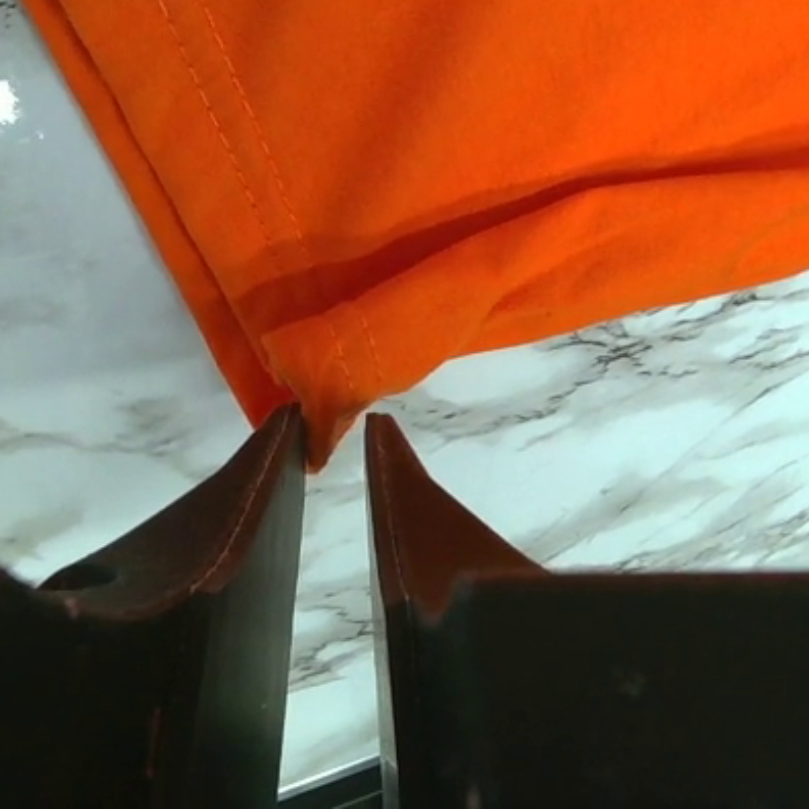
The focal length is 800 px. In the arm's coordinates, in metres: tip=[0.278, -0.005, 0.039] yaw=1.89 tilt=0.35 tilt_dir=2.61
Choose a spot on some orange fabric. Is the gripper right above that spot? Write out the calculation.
Orange fabric: at (436, 94)
Where the gripper would land: (315, 378)
Error right in the picture ~ 0.025 m
Error up in the picture ~ 0.054 m
Picture right, in the arm's axes = (cos(yaw), sin(yaw)) = (cos(1.89), sin(1.89)) = (-0.314, 0.949)
Picture up, in the arm's axes = (-sin(yaw), cos(yaw)) = (-0.949, -0.314)
Move = error right * picture right + error up * picture up = 0.025 * (-0.314, 0.949) + 0.054 * (-0.949, -0.314) = (-0.059, 0.007) m
New position = tip + move = (0.278, -0.005) + (-0.059, 0.007) = (0.219, 0.002) m
Distance to move = sqrt((-0.059)**2 + 0.007**2) = 0.059 m
Lined up (within 0.02 m)? 0.059 >= 0.02, so no
